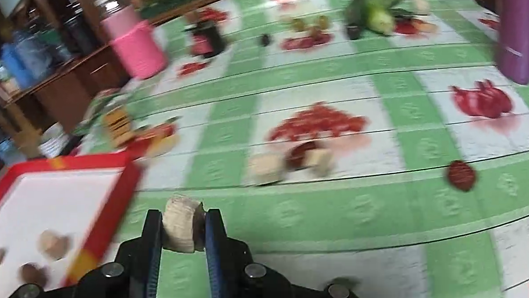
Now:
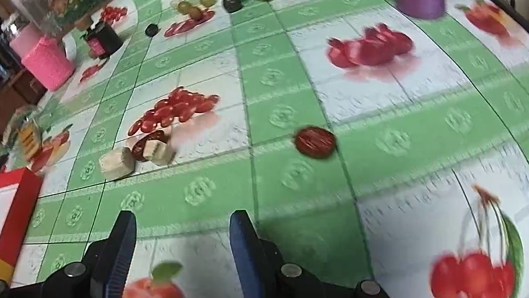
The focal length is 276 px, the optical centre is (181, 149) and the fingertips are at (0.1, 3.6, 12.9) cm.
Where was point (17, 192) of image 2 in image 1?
[119, 179]
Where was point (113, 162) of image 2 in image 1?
[267, 166]
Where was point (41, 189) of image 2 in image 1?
[141, 181]
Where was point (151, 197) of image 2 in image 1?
[310, 209]
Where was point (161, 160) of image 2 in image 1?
[320, 172]
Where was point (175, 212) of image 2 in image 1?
[342, 227]
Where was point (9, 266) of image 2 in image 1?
[94, 263]
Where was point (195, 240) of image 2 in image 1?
[370, 256]
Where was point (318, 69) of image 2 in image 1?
[448, 111]
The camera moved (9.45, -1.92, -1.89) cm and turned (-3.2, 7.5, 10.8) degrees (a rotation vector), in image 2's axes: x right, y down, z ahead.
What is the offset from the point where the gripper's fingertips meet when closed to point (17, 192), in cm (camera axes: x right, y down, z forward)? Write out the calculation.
Same point in image 1: (119, 179)
Lens distortion: too large to triangulate
Depth ~ 26.4 cm
Right of the camera ~ -18.2 cm
Down from the camera ~ 4.8 cm
Offset = (right, down, depth) - fingertips = (-18.2, 4.8, 26.4) - (0.1, 3.6, 12.9) = (-18.3, 1.2, 13.5) cm
Would closing now pinch that exact spot? no
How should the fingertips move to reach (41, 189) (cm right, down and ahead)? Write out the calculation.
Same point in image 1: (141, 181)
Lens distortion: too large to triangulate
Depth ~ 29.9 cm
Right of the camera ~ -16.8 cm
Down from the camera ~ 4.8 cm
Offset = (right, down, depth) - fingertips = (-16.8, 4.8, 29.9) - (0.1, 3.6, 12.9) = (-16.9, 1.2, 17.0) cm
Would closing now pinch that exact spot? no
